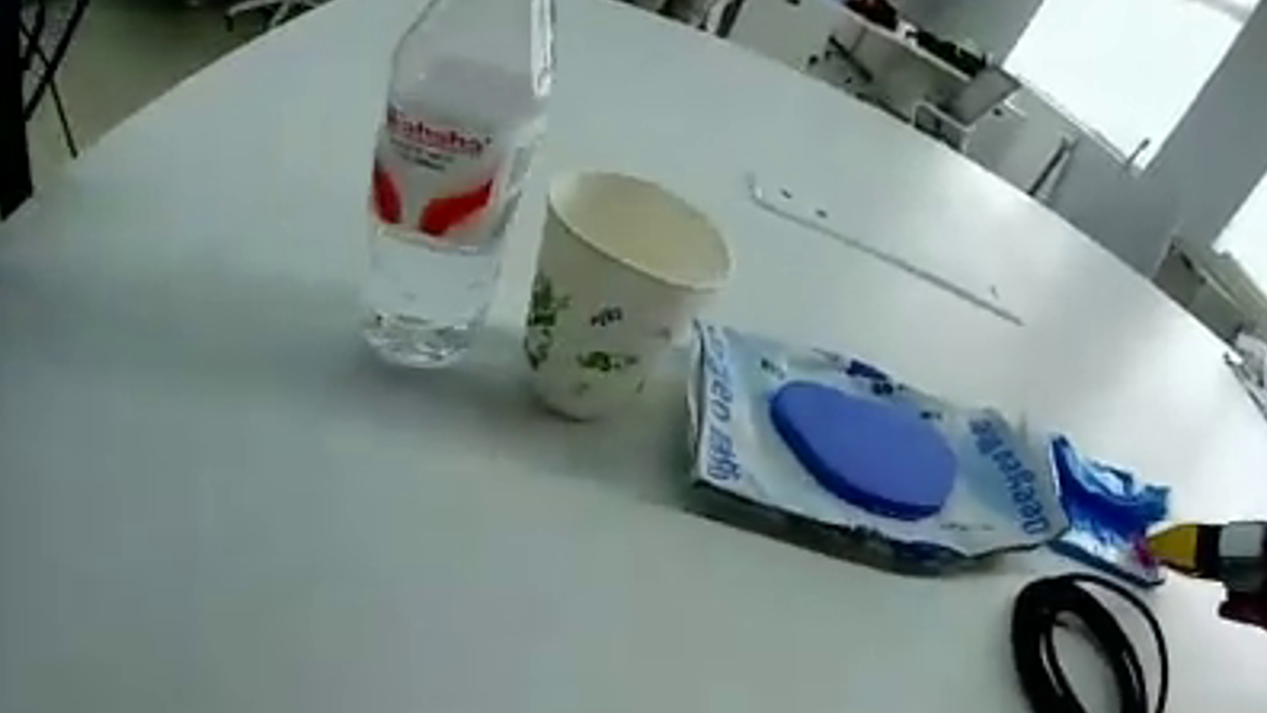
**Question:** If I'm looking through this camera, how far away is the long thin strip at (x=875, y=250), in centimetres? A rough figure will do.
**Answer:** 53 centimetres

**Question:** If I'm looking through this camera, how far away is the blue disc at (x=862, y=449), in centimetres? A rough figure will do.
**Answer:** 32 centimetres

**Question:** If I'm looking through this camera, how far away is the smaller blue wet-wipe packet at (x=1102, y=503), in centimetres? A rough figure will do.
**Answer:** 38 centimetres

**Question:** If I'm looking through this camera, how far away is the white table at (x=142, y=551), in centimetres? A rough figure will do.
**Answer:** 16 centimetres

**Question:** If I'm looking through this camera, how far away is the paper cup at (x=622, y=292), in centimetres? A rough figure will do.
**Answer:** 22 centimetres

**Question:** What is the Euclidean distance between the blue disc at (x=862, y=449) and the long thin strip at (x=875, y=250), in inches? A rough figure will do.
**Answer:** 11 inches

